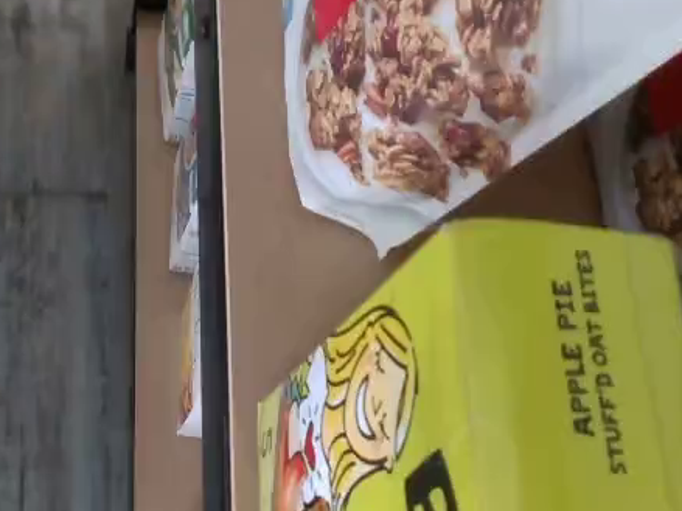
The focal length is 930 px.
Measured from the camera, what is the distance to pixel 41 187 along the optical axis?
1.095m

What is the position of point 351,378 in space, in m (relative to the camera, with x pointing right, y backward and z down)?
(0.003, -0.216, 0.028)

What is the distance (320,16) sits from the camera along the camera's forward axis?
0.312 m

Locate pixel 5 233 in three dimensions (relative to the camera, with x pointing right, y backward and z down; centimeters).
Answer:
(-37.9, -106.2, -2.4)

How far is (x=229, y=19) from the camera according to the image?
36.0 cm

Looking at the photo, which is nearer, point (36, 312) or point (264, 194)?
point (264, 194)

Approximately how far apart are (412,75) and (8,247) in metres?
0.884

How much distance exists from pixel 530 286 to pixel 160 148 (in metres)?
0.943

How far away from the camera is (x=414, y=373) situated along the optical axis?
17.9 cm

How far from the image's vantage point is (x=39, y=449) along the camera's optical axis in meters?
0.980

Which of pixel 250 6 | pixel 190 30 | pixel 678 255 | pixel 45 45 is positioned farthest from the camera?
pixel 45 45

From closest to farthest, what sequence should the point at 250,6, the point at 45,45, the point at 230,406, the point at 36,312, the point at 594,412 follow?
the point at 594,412
the point at 230,406
the point at 250,6
the point at 36,312
the point at 45,45

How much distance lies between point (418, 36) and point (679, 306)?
118 millimetres

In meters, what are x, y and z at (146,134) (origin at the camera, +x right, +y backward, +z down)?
(-0.222, -1.073, -0.138)

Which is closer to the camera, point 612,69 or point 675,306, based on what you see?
point 675,306

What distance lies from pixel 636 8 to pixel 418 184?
0.103m

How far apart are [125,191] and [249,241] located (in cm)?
82.7

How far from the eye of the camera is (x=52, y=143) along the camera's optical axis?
1120 millimetres

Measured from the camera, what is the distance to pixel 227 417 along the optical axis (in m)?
0.311

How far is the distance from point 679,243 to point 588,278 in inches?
6.87

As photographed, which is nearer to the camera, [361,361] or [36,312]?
[361,361]

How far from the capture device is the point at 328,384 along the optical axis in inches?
9.09

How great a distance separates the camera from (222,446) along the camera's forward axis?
0.311 m
